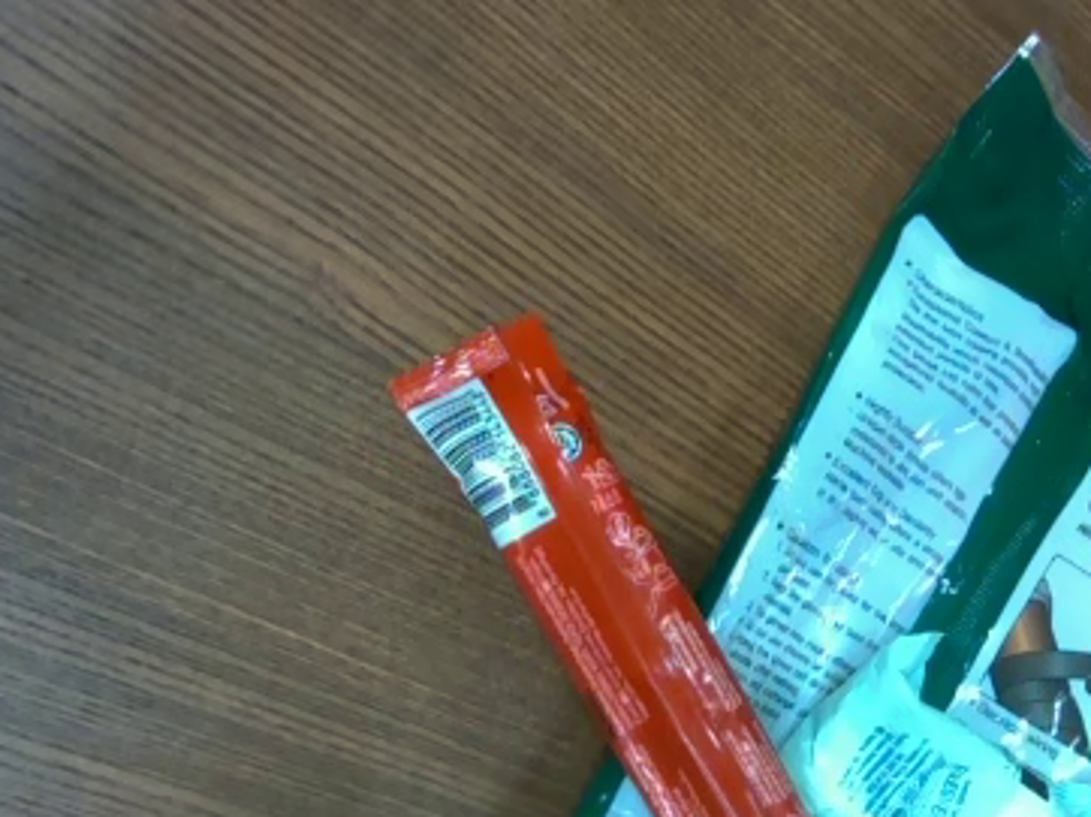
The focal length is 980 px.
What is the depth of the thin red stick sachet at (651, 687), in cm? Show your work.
Physical span: about 2.6 cm
Edge pixels: (604, 716), (718, 648)
Span in the image = sqrt((718 - 604)^2 + (716 - 648)^2) = 133 px
Distance from the camera = focal length * physical span / span in the image = 980 * 2.6 / 133 = 19.2 cm
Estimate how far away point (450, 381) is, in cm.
19.0
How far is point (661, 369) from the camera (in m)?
0.210
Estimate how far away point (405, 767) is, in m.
0.199
